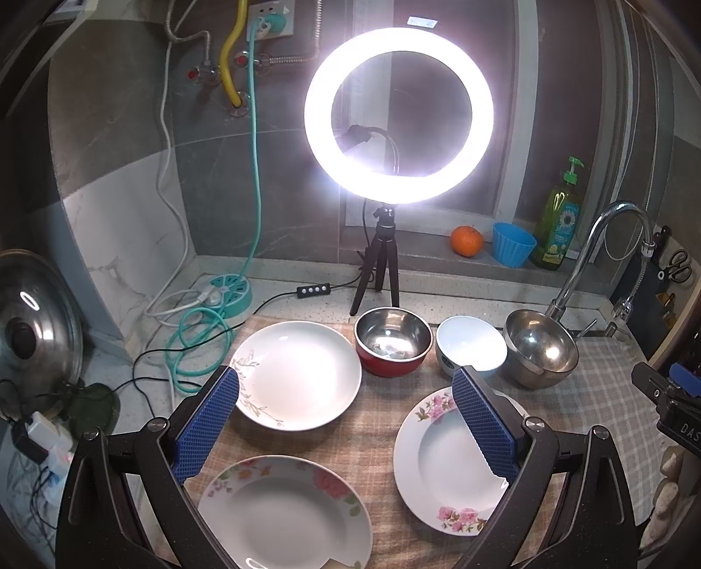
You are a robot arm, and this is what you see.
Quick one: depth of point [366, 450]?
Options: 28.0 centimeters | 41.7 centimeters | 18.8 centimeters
28.0 centimeters
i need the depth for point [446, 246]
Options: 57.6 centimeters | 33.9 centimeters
57.6 centimeters
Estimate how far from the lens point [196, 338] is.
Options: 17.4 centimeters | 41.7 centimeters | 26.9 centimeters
41.7 centimeters
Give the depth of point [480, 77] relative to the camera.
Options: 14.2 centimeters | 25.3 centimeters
25.3 centimeters
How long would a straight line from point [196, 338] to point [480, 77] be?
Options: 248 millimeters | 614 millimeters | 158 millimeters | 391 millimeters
614 millimeters
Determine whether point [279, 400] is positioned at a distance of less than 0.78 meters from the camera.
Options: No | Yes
Yes
